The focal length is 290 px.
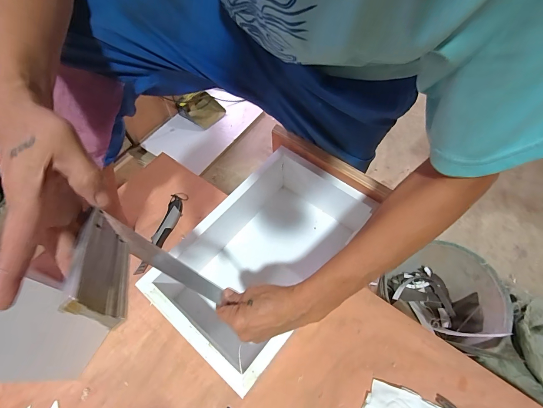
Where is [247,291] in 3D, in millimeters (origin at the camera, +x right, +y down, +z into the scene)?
(-33, 120, 382)

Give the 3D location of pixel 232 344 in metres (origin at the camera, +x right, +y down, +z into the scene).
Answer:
(-0.077, 0.279, 0.552)

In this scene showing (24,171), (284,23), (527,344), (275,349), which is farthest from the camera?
(527,344)

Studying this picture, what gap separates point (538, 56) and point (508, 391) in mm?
598

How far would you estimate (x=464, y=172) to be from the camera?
0.859 ft

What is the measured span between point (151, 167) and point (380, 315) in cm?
70.2

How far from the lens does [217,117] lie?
1.533 metres

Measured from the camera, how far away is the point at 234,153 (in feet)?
4.725

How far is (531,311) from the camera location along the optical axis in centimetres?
73.3

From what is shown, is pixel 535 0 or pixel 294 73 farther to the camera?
pixel 294 73

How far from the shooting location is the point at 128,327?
58.8 cm

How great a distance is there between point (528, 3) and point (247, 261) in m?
0.570

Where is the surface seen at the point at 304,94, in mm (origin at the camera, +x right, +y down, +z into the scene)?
(54, -176, 473)

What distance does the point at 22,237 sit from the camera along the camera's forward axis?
8.06 inches

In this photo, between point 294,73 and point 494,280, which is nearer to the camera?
point 294,73

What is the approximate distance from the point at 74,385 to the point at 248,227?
1.530ft

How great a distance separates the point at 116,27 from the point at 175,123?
1175 millimetres

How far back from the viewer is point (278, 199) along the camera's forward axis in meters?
0.725

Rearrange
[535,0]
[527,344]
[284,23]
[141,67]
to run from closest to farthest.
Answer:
[535,0], [284,23], [141,67], [527,344]

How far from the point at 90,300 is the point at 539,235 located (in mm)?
1524

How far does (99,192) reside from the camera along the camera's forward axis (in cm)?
24.4

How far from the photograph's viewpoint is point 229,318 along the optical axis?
1.178 ft

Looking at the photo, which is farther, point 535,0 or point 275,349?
point 275,349
